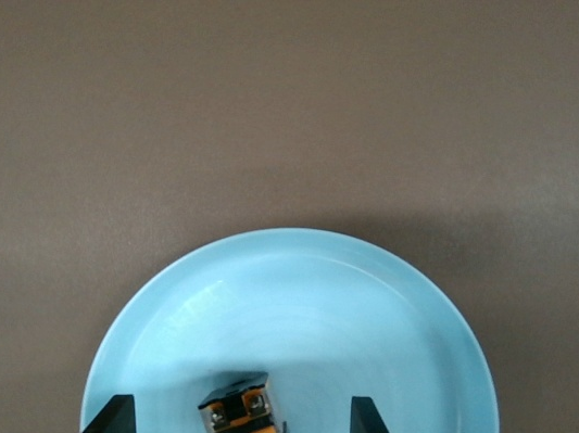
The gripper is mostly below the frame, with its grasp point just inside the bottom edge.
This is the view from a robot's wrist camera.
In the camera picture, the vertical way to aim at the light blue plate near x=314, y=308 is up.
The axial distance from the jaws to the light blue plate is 4cm.
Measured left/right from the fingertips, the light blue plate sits 3cm right.
